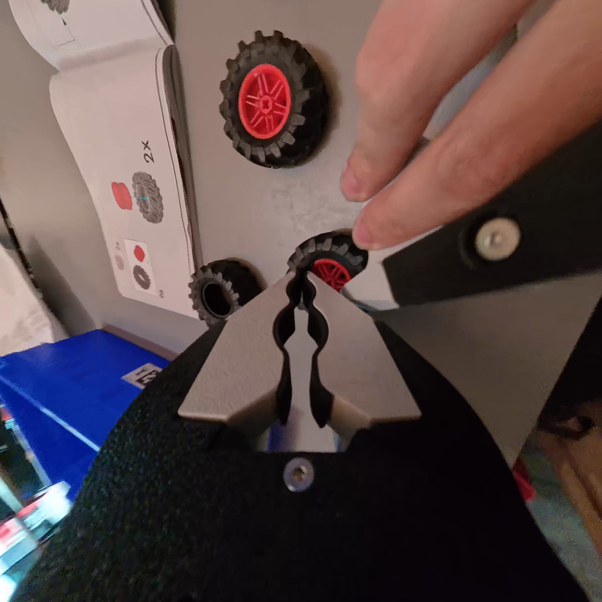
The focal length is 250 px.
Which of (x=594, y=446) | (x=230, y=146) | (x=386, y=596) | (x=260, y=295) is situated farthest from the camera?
(x=594, y=446)

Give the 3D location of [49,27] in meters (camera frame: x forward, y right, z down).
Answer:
(0.174, -0.173, -0.189)

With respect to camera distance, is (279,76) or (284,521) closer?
(284,521)

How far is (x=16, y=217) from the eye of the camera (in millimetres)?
326

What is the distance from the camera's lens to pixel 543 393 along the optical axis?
14.0 centimetres

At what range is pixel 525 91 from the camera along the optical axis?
0.04 m

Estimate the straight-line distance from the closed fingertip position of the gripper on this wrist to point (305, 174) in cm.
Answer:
6.3

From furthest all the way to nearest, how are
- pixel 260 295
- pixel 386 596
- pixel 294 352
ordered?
pixel 294 352 → pixel 260 295 → pixel 386 596

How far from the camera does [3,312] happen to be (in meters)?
0.33

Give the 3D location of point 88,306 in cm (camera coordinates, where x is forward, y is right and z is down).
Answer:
(33.0, -27.7, 0.8)

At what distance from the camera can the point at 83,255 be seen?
0.29 m

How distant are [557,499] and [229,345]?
1.42 meters

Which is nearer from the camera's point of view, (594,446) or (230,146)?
(230,146)

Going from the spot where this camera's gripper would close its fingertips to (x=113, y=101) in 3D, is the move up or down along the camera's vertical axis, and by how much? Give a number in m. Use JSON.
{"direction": "up", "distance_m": 0.132}

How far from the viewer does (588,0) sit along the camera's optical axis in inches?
1.26

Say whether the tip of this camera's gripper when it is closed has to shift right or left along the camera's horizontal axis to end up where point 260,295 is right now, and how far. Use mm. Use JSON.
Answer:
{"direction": "left", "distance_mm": 18}

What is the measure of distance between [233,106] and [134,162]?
4.61 inches

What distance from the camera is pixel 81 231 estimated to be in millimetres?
276

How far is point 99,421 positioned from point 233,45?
0.929 feet

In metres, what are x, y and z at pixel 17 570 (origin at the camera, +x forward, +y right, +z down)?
(2.307, -2.591, 2.459)

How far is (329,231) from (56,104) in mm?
251

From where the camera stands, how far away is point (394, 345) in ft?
0.28

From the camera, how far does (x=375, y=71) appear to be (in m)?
0.05

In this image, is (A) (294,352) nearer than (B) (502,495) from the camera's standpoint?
No

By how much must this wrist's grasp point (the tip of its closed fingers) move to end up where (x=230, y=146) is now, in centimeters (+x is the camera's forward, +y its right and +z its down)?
(1.6, -4.7, -8.8)

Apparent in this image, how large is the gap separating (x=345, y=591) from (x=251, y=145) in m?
0.16

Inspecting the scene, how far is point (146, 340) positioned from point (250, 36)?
0.964ft
